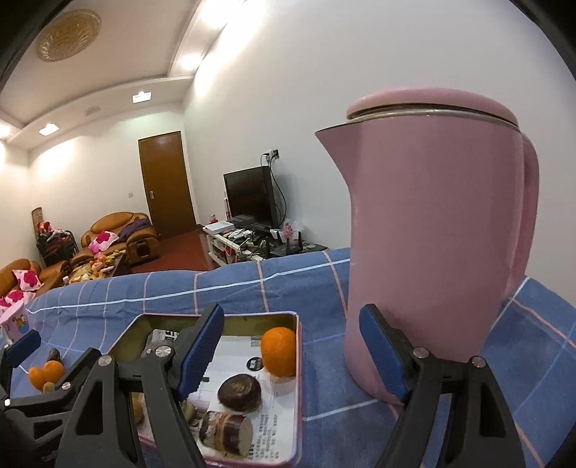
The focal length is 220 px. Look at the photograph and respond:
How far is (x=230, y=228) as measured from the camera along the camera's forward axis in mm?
2073

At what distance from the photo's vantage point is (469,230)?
0.071m

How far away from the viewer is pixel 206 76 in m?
2.211

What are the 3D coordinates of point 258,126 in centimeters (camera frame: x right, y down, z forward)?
(-26.3, -100.5, 162.2)

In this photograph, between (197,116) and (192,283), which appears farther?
(197,116)

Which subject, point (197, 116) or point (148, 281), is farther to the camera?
point (197, 116)

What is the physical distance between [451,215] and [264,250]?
1341 millimetres

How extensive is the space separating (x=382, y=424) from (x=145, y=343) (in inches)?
10.79

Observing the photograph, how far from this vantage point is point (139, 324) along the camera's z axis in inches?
8.47

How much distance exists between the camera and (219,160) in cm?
249.0

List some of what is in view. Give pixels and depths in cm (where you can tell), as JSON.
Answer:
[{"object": "dark round fruit", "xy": [239, 392], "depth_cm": 14.6}, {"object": "orange", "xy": [278, 351], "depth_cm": 17.3}, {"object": "metal tin", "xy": [298, 389]}, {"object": "pink kettle", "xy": [432, 230], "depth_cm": 8.3}]

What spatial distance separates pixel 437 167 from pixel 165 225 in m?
4.556

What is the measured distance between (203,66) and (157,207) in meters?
2.706

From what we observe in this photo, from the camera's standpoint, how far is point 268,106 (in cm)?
143.1

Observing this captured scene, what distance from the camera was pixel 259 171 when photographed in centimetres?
147.7

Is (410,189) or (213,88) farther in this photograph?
(213,88)

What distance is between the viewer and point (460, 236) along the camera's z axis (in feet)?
0.245

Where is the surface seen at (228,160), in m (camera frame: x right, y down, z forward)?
(-0.694, -0.977, 2.274)
